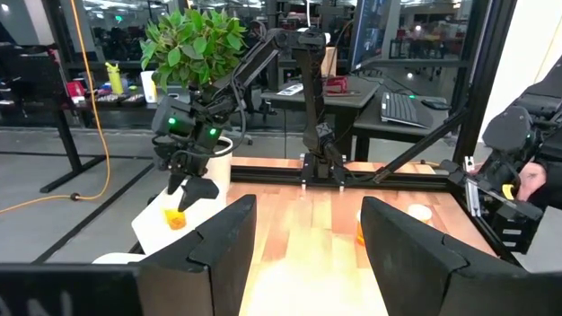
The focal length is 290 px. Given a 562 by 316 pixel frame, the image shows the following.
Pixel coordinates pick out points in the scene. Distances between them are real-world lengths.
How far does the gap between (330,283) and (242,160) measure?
0.551m

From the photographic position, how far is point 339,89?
1.361 meters

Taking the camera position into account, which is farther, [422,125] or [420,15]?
[420,15]

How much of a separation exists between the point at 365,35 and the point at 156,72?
1.013 metres

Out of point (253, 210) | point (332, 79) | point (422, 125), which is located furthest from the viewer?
point (332, 79)

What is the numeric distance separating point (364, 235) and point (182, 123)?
1.647ft

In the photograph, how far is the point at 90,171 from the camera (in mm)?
2823

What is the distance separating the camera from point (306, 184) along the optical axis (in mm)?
828

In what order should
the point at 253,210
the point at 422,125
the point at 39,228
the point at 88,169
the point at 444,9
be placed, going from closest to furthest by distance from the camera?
the point at 253,210 < the point at 422,125 < the point at 39,228 < the point at 88,169 < the point at 444,9

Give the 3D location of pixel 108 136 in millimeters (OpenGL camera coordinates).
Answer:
(-2219, 282, -3732)

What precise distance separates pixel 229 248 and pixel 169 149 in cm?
53.6

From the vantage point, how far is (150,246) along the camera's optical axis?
559 mm

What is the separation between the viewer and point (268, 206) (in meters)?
0.745

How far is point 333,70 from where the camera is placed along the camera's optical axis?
148.3 cm

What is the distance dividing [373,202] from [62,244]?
235.0cm

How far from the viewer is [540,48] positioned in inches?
109.11

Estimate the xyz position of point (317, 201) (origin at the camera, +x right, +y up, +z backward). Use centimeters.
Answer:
(9.5, -11.4, -76.3)

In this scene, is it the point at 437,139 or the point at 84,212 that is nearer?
the point at 437,139

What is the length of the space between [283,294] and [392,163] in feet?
1.595

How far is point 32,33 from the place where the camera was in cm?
321.8

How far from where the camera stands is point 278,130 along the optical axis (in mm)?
3582

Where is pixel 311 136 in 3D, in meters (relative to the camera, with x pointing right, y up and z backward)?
(0.083, 0.059, -0.776)

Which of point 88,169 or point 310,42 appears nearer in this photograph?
point 310,42
